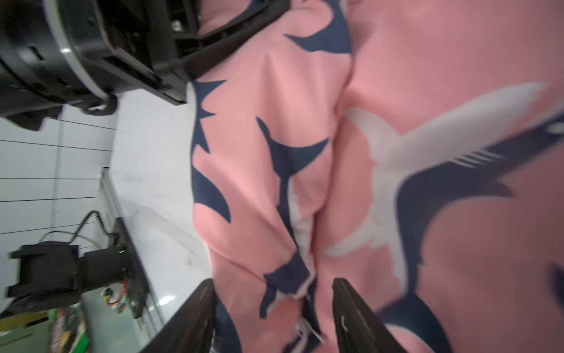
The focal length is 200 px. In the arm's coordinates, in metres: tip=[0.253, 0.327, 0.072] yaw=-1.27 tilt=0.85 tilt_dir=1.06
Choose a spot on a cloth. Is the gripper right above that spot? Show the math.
Cloth: pixel (379, 146)
Where the gripper would land: (325, 263)
Gap right in the image ~ 0.037 m
Gap up in the image ~ 0.069 m
Image right, in the arm's axes = (cos(yaw), sin(yaw)) = (cos(-1.27), sin(-1.27)) = (0.296, -0.955)
Image up, in the arm's axes = (-sin(yaw), cos(yaw)) = (0.955, 0.296)
Move = gap right * image right + gap up * image up = 0.037 * (0.296, -0.955) + 0.069 * (0.955, 0.296) = (0.077, -0.015) m
Target = tip + move = (0.253, 0.327) + (0.077, -0.015) = (0.330, 0.312) m
Length of the move = sqrt(0.077**2 + (-0.015)**2) = 0.078 m
Lined up (within 0.02 m)? 0.078 >= 0.02, so no
